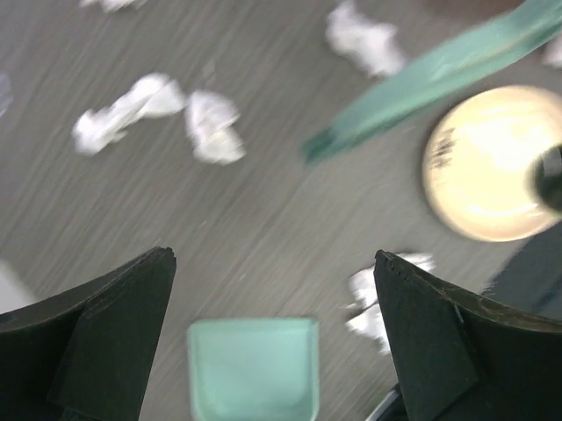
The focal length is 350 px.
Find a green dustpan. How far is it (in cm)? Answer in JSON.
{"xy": [255, 368], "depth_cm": 39.8}
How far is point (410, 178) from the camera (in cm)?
36.0
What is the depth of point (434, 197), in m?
0.347
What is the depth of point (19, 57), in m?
0.361
